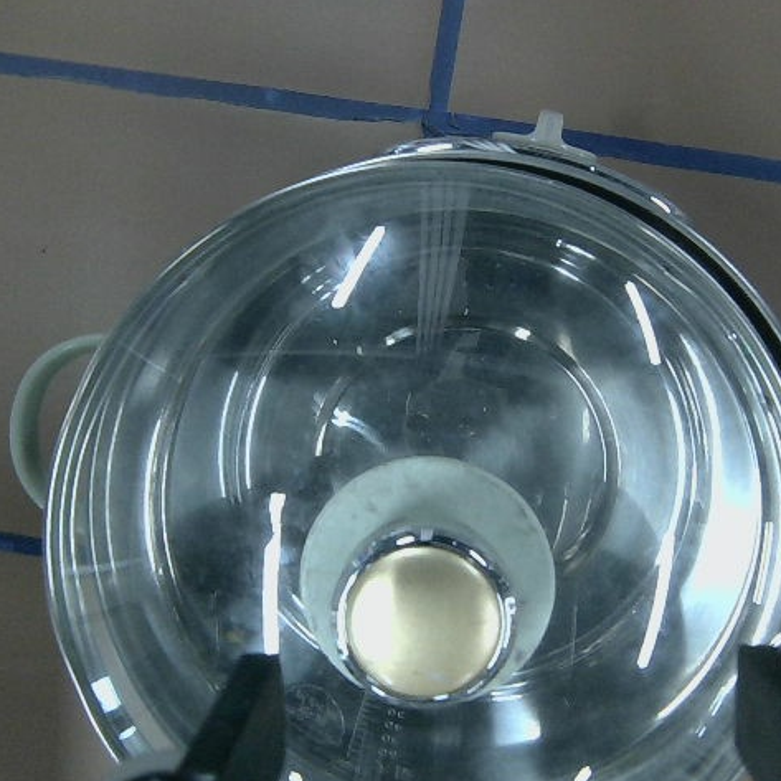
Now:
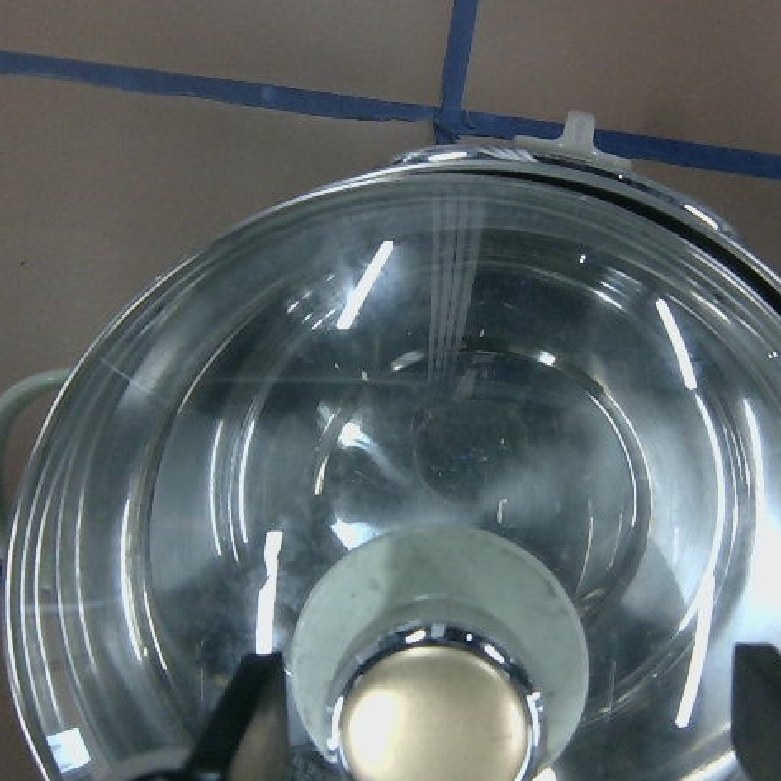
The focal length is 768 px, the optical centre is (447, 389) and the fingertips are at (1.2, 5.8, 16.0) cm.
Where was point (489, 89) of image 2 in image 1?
[472, 93]
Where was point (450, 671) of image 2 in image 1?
[437, 568]
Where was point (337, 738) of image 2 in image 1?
[342, 633]
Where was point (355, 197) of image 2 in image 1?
[353, 181]
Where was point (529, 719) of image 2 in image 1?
[502, 612]
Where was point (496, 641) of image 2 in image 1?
[476, 547]
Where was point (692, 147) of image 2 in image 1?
[653, 146]
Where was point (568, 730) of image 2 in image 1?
[537, 635]
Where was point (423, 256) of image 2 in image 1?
[413, 239]
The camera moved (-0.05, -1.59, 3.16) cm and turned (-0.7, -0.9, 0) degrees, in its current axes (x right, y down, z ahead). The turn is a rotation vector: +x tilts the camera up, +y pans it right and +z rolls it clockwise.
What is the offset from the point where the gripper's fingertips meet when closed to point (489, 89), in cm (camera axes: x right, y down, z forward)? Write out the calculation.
Same point in image 1: (472, 93)
Lens distortion: small
Without the rotation = (472, 93) rotated by (0.7, 0.9, 0) degrees = (484, 82)
Parallax in y = 82 − 89 = -7 px, too small to triangulate
Depth by eye ≈ 32.3 cm
Right of the camera = (x − centre x) × depth ÷ focal length = (489 − 447) × 32.3 ÷ 768 = 1.8 cm
Down from the camera = (y − centre y) × depth ÷ focal length = (89 − 389) × 32.3 ÷ 768 = -12.6 cm
Offset = (right, down, depth) − fingertips = (1.8, -12.6, 32.3) − (1.2, 5.8, 16.0) = (0.6, -18.4, 16.3) cm
Would the fingertips close on that exact spot? no
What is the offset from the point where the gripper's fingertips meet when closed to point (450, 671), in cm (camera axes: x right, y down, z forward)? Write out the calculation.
Same point in image 1: (437, 568)
Lens distortion: small
Without the rotation = (437, 568) rotated by (0.7, 0.9, 0) degrees = (449, 558)
Parallax in y = 558 − 671 = -113 px
Pixels from centre = 558 − 389 = 169 px
Depth = (focal length × move down − pixels from centre × move ahead) ÷ parallax = (768 × (-1.59) − 169 × 3.16) ÷ (-113) = (-1221.12 − 534.04) ÷ (-113) = -1755.16 ÷ (-113) = 15.5 cm
Right of the camera = (x − centre x) × depth ÷ focal length = (450 − 447) × 15.5 ÷ 768 = 0.1 cm
Down from the camera = (y − centre y) × depth ÷ focal length = (671 − 389) × 15.5 ÷ 768 = 5.7 cm
Offset = (right, down, depth) − fingertips = (0.1, 5.7, 15.5) − (1.2, 5.8, 16.0) = (-1.1, -0.1, -0.5) cm
Would the fingertips close on that exact spot? yes
